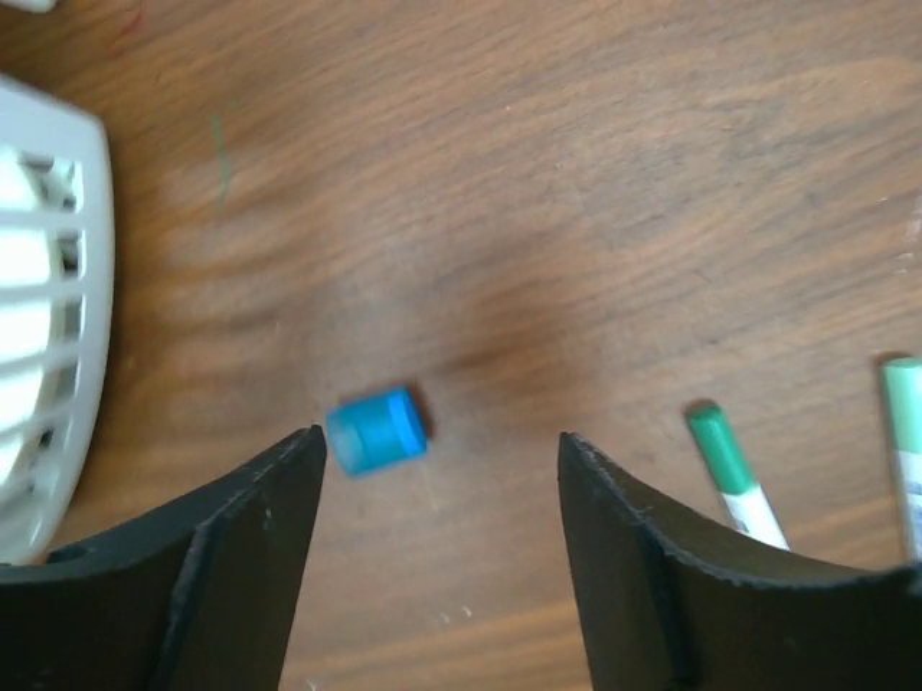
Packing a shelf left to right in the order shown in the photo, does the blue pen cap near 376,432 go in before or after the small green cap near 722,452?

before

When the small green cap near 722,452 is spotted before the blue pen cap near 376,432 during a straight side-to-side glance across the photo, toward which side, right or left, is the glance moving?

left

